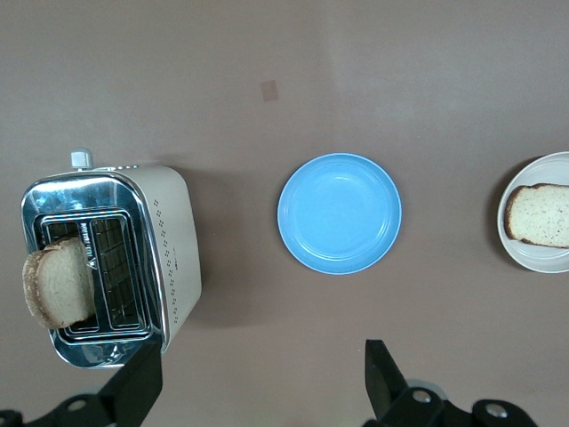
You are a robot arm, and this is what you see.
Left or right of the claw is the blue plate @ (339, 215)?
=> To grasp the blue plate @ (339, 215), the jaws have to slide right.
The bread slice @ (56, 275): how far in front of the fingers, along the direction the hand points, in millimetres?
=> Ignoring sideways offset, the bread slice @ (56, 275) is ahead of the fingertips along the gripper's axis by 221 millimetres.
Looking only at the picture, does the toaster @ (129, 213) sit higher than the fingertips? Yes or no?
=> Yes.
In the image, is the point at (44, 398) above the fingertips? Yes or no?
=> No.
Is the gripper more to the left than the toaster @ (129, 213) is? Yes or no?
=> no
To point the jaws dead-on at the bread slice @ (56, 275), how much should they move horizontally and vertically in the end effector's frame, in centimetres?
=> To line the gripper up with the bread slice @ (56, 275) in its own frame, it should move 25.2 centimetres left and 2.3 centimetres down.
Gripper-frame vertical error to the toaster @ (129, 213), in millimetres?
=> The up/down offset of the toaster @ (129, 213) from the tool axis, in the end effector's frame, is 46 millimetres up.
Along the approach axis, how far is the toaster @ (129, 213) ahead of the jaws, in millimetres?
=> Ignoring sideways offset, the toaster @ (129, 213) is ahead of the fingertips along the gripper's axis by 236 millimetres.
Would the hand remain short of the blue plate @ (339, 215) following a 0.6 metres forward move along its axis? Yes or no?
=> no
